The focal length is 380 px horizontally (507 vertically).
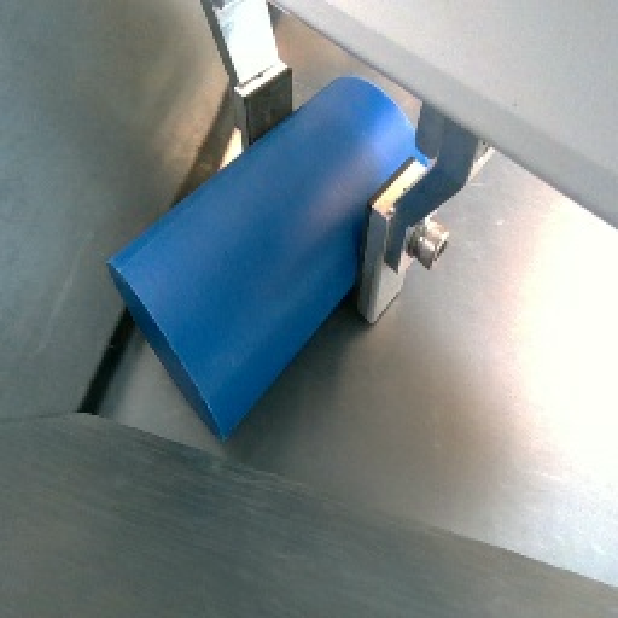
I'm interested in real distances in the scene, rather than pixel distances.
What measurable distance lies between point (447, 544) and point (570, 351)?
7.4cm

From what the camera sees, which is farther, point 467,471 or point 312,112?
point 312,112

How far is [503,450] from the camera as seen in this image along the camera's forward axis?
115 mm

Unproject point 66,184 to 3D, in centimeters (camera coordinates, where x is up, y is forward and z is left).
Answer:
(3.1, 12.4, 7.8)

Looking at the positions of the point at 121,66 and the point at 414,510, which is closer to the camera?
the point at 414,510

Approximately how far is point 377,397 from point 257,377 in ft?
0.13

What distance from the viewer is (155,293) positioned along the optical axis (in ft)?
0.35

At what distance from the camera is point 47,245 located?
117mm

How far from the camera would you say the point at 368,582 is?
0.248 ft

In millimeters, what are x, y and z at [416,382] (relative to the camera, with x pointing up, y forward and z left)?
(-19, 126, -38)

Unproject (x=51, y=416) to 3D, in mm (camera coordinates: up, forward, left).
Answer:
(-24, 109, 73)

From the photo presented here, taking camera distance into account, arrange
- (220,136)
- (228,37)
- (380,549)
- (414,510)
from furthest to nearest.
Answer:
(220,136) > (228,37) > (414,510) > (380,549)

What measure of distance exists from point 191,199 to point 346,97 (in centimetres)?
6.9

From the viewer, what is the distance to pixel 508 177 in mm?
169

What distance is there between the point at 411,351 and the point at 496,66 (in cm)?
8.3

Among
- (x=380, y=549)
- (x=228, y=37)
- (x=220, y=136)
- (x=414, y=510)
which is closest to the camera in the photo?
(x=380, y=549)

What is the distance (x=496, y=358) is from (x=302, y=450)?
7.1 centimetres

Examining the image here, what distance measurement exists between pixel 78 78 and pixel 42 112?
0.02 m

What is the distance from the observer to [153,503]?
0.08 meters

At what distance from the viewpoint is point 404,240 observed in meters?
0.12

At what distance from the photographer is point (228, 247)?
114 millimetres

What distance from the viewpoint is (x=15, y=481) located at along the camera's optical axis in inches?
3.13

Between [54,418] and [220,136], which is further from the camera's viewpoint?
[220,136]
